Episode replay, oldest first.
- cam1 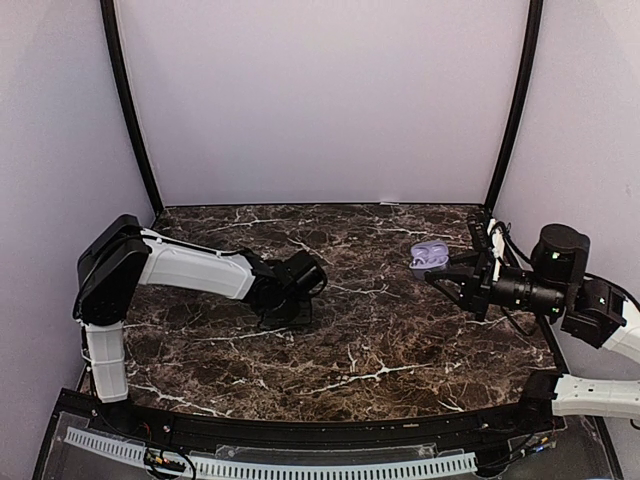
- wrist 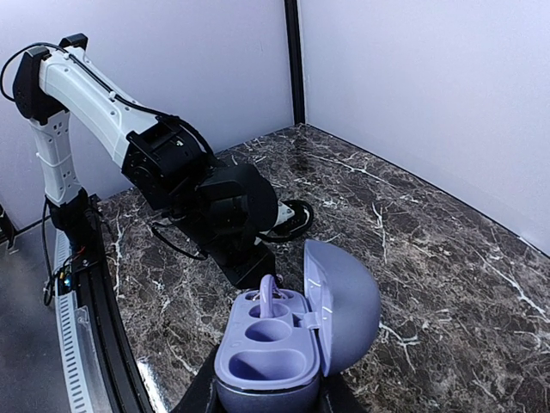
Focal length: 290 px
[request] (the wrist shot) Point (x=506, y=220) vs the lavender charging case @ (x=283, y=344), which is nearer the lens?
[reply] lavender charging case @ (x=283, y=344)
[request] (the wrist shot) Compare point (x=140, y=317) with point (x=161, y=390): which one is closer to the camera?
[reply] point (x=161, y=390)
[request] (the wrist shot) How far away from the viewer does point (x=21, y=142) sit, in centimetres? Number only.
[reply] 56.3
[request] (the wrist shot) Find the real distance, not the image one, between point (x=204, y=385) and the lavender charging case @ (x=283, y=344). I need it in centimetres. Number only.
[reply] 2.4
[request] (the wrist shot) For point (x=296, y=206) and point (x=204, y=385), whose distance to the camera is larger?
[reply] point (x=296, y=206)
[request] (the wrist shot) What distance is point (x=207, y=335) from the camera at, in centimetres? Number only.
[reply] 39.6
